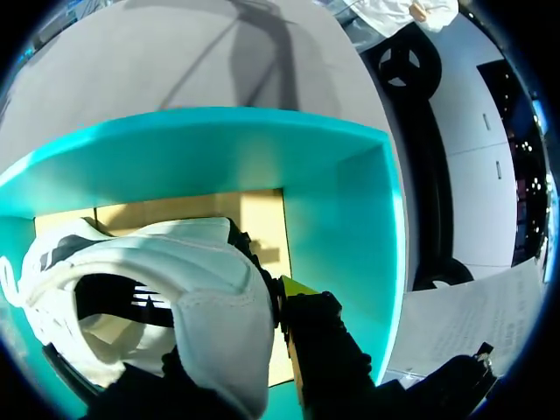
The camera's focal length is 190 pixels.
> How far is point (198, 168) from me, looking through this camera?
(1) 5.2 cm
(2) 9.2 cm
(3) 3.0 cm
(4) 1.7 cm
(2) 9.2 cm
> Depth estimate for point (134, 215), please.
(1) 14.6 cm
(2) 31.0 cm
(1) 14.6 cm
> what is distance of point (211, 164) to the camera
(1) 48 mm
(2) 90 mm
(2) 90 mm
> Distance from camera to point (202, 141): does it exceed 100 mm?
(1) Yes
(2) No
(2) No
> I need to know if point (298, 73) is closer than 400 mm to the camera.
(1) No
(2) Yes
(2) Yes
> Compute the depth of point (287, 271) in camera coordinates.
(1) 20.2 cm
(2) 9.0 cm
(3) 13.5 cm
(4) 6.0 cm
(1) 20.2 cm
